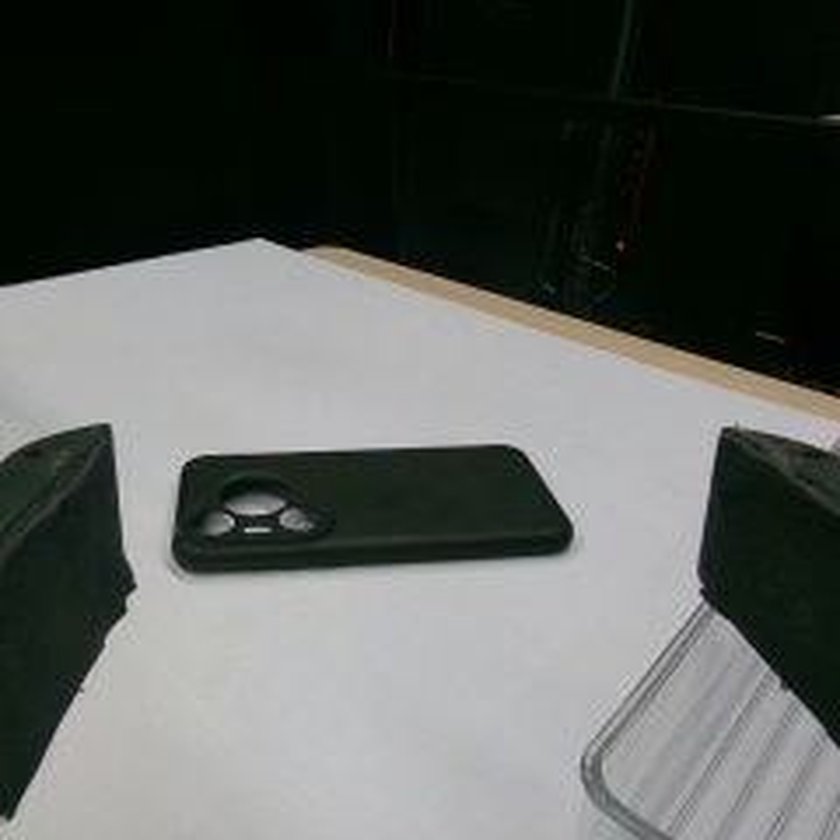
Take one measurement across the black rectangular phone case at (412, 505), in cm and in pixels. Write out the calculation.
Real size ≈ 16.1 cm
Edge pixels: (175, 515), (553, 500)
Apparent size = √((553 − 175)² + (515 − 500)²) = 378 px
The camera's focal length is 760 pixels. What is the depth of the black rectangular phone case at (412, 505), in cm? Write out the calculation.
Distance from the camera = focal length × real size / apparent size = 760 × 16.1 / 378 = 32.4 cm
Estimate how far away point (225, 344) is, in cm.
50.4
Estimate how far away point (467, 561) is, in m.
0.309
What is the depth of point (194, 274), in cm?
64.1
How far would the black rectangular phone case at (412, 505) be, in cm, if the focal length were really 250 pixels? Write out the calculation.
Distance from the camera = focal length × real size / apparent size = 250 × 16.1 / 378 = 10.6 cm
